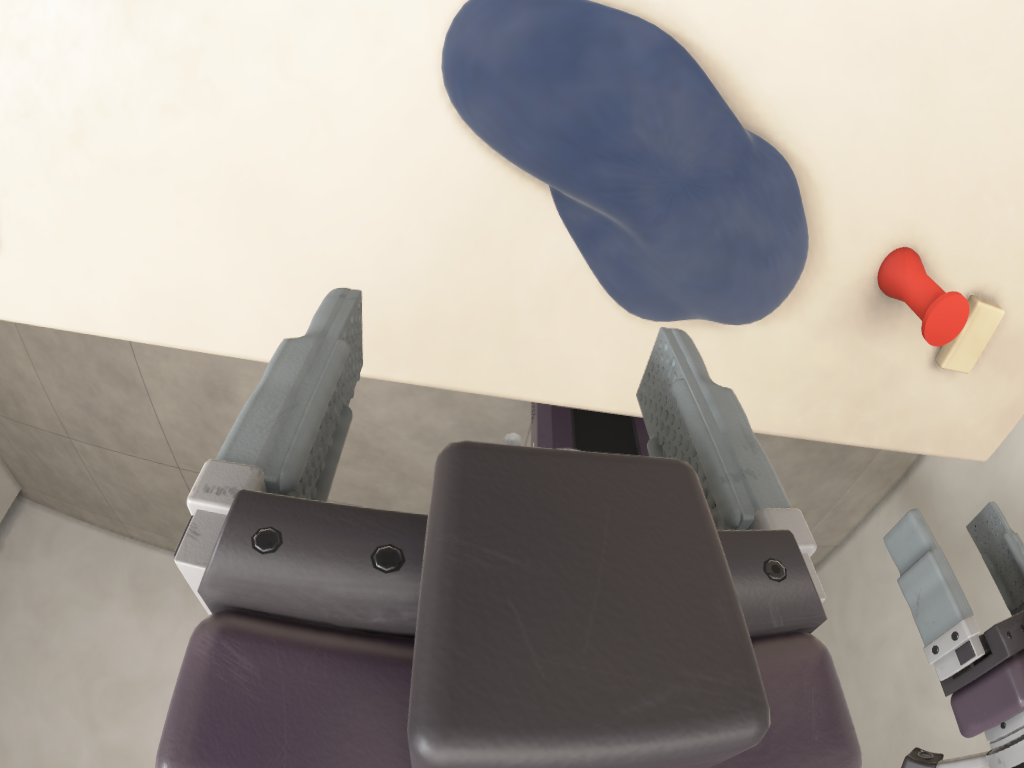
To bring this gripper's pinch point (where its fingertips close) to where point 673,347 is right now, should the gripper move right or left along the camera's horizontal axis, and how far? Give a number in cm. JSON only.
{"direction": "right", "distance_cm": 4.8}

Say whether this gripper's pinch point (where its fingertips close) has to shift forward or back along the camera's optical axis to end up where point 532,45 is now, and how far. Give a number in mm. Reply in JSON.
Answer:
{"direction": "forward", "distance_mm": 113}

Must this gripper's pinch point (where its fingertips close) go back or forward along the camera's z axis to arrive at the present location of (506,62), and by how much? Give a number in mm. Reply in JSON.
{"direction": "forward", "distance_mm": 122}

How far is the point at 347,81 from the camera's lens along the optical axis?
0.301 metres

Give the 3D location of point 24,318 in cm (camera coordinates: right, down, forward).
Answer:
(-61.4, -8.3, 43.1)

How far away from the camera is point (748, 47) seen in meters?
0.272

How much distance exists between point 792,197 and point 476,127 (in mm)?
233

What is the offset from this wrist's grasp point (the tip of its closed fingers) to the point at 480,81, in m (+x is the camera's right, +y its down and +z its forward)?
(-0.019, -0.183, 0.132)

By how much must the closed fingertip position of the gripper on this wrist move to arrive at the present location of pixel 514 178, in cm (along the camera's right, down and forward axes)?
(0.3, -13.6, 19.2)

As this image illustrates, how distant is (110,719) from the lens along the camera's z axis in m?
1.566

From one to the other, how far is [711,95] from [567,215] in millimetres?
138

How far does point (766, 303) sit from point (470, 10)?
0.310m

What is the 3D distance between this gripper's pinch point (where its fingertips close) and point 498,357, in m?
0.299

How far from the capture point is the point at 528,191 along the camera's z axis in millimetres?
356

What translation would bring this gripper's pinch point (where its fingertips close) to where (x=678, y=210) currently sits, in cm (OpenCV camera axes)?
(11.8, -11.0, 17.5)

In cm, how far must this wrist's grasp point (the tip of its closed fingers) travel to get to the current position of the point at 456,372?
31.5

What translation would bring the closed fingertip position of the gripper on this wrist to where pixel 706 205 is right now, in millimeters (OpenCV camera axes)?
(138, -114, 170)

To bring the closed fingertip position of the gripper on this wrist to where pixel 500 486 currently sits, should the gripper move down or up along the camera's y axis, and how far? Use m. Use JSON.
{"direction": "down", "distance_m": 0.023}

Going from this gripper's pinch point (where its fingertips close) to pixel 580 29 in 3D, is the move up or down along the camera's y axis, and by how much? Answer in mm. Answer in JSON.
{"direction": "up", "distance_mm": 207}

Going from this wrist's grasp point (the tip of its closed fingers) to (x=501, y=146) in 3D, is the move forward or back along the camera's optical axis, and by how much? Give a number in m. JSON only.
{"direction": "forward", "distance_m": 0.164}
